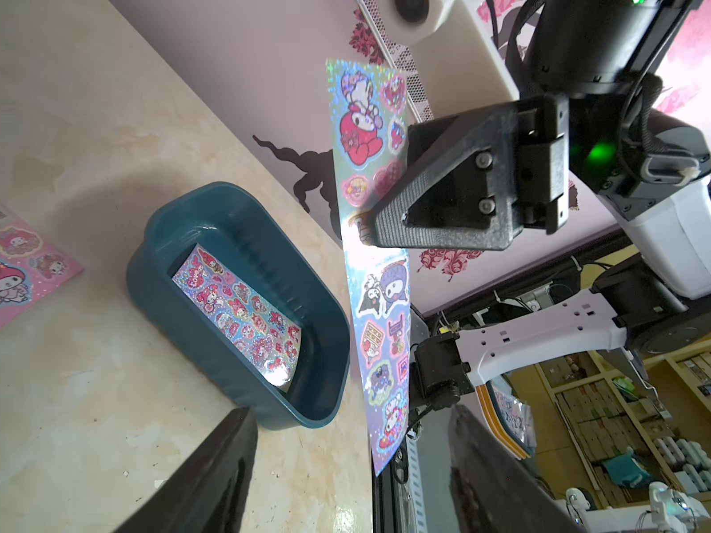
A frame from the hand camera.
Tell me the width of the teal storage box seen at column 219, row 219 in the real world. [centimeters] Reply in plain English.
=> Width-wise, the teal storage box seen at column 219, row 219 comes in at 16.7 centimeters.
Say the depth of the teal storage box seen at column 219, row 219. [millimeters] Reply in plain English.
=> The range from the camera to the teal storage box seen at column 219, row 219 is 353 millimeters.
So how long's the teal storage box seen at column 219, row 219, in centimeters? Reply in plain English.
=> The longest side of the teal storage box seen at column 219, row 219 is approximately 24.1 centimeters.
